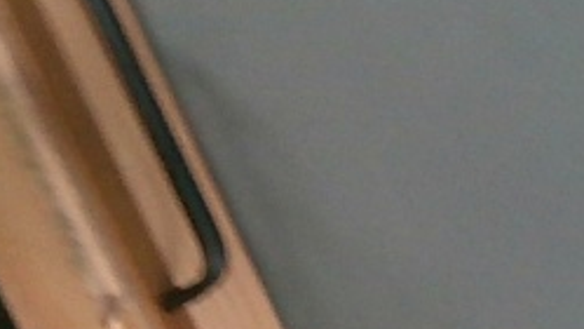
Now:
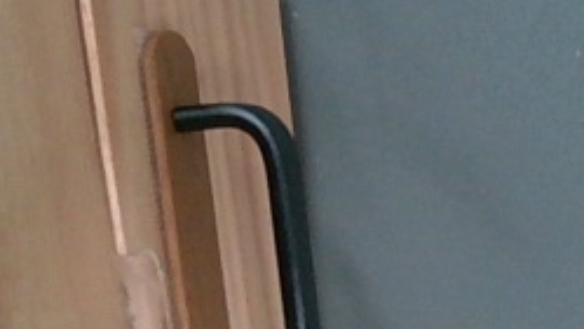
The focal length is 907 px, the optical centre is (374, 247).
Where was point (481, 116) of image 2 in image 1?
out of view
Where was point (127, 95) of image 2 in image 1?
out of view
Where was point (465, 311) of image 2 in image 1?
[294, 69]
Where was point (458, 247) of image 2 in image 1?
[271, 20]
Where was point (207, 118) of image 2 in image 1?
out of view
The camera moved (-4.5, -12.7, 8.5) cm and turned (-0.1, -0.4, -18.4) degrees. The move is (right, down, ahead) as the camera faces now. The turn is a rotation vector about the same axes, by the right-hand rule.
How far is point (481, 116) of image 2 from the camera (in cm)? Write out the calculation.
In image 1: out of view, so can't triangulate
Estimated depth ≈ 36.6 cm
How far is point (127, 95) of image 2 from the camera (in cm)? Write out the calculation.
In image 1: out of view, so can't triangulate
Estimated depth ≈ 22.6 cm
